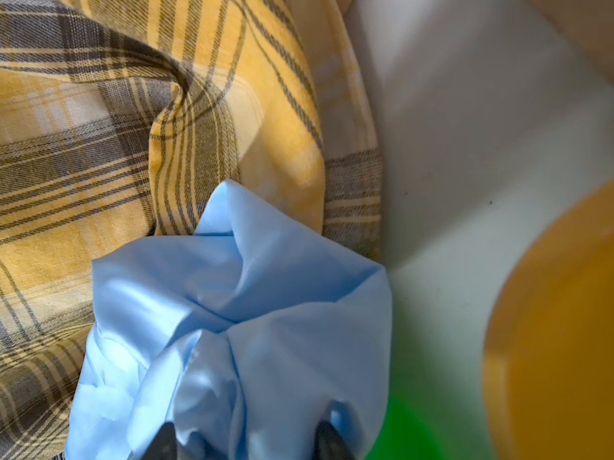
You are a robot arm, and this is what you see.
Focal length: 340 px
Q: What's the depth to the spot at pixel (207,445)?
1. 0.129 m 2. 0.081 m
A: 2.
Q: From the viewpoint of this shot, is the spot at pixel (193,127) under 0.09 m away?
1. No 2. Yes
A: 1.
